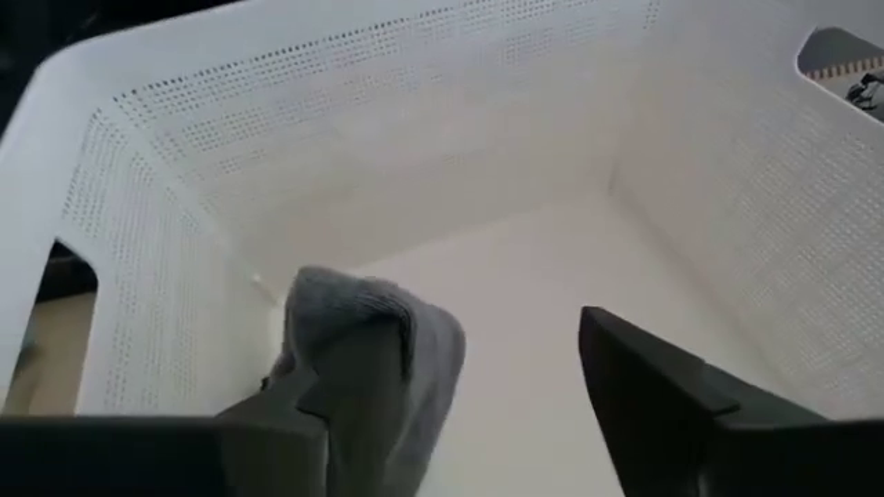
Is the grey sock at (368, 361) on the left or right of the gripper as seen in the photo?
left
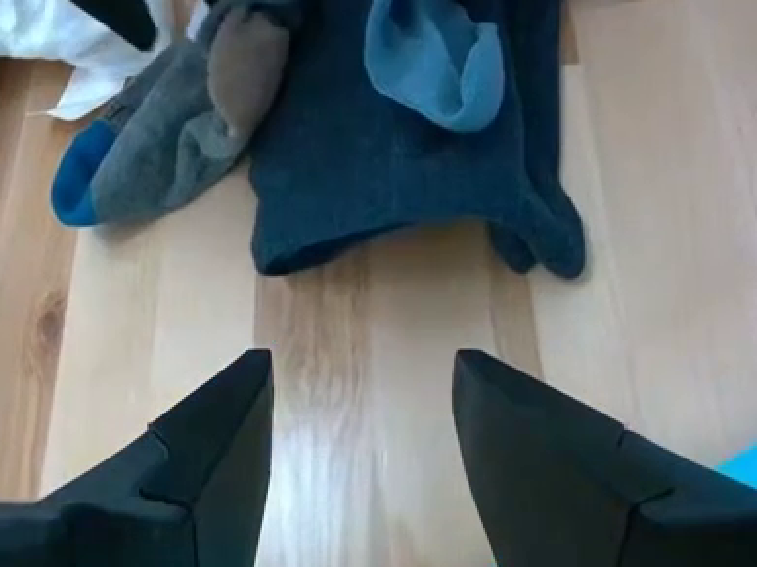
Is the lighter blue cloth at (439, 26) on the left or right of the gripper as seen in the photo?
right
